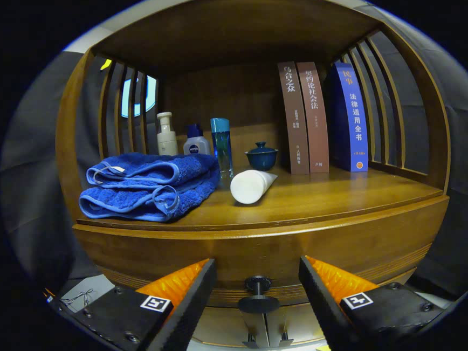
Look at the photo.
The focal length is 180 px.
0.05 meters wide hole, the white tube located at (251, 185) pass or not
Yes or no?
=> Yes
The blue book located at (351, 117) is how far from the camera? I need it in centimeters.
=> 26.9
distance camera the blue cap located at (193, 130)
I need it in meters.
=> 0.353
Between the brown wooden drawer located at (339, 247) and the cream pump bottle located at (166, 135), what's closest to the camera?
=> brown wooden drawer
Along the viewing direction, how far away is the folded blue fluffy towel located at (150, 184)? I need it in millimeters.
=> 163
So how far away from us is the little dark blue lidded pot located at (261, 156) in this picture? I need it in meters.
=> 0.352
